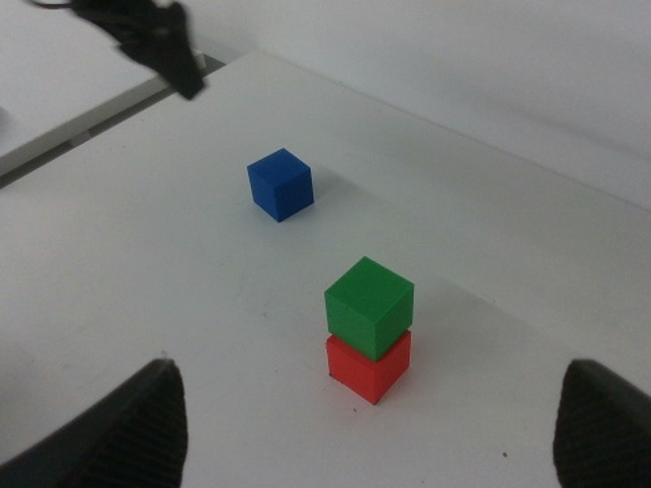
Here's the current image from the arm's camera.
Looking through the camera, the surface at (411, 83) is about 779 millimeters away.
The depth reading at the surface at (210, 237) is 655 millimeters.
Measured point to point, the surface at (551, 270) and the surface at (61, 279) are 494 millimeters apart.
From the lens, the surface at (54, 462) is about 80 millimeters away.
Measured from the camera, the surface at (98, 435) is 86 millimeters away.
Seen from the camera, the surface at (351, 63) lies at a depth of 828 millimeters.
